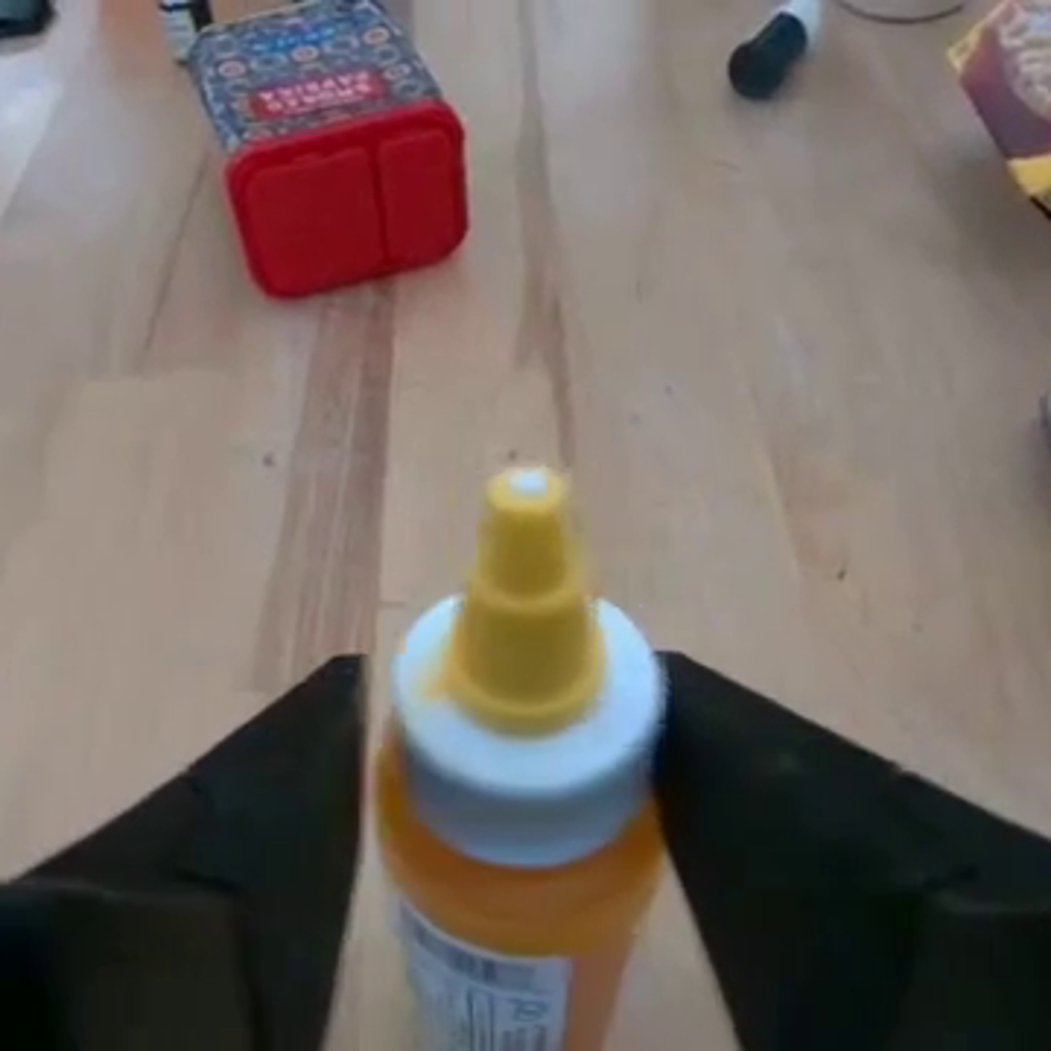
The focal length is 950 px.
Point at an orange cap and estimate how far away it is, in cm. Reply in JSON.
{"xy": [526, 658], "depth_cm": 8.6}
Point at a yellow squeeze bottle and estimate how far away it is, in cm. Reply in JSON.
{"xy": [512, 778], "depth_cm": 8.8}
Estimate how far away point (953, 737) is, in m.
0.184
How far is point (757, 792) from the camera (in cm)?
7.8
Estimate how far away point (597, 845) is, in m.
0.094
